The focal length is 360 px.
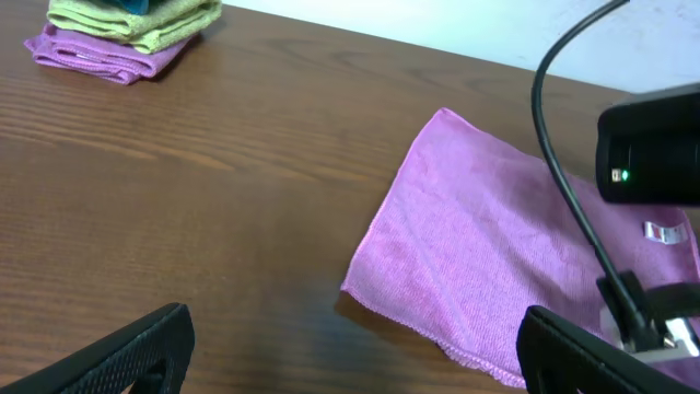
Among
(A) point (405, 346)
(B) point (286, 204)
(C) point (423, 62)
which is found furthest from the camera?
(C) point (423, 62)

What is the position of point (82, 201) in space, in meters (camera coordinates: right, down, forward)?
(-0.196, 0.003, 0.255)

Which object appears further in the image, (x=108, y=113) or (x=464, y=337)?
(x=108, y=113)

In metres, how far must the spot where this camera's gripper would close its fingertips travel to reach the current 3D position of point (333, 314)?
0.151

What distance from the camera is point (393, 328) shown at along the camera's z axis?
241mm

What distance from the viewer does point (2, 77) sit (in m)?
0.323

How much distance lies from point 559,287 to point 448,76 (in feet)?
1.155

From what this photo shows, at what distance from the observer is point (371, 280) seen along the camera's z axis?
263mm

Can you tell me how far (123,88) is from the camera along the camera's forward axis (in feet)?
1.151

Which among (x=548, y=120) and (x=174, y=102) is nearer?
(x=174, y=102)

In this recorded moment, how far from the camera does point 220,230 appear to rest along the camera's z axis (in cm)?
26.5

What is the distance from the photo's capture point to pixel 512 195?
1.210ft

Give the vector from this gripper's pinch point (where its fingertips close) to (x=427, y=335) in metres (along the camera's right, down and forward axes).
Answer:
(0.052, 0.061, 0.147)

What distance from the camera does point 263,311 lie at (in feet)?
0.755

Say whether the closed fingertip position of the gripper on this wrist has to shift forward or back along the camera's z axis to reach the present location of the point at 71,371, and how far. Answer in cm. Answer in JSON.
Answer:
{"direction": "back", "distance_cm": 3.6}

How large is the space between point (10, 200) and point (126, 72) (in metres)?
0.165

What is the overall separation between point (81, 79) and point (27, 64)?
52mm

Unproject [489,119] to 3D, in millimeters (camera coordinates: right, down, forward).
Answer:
(180, -103, 469)

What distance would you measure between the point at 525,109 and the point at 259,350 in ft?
1.579

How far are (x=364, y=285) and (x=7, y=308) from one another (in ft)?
0.699

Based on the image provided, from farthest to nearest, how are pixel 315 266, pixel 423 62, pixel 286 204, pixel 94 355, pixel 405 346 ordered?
pixel 423 62 → pixel 286 204 → pixel 315 266 → pixel 405 346 → pixel 94 355

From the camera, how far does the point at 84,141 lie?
0.962 ft

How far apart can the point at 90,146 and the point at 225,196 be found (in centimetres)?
12.3

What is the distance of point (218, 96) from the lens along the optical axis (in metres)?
0.375

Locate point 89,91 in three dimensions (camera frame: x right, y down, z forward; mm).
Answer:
(-253, -102, 336)

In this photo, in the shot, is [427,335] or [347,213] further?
[347,213]

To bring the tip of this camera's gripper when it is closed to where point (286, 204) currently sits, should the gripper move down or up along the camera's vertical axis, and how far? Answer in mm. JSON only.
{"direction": "up", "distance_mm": 28}
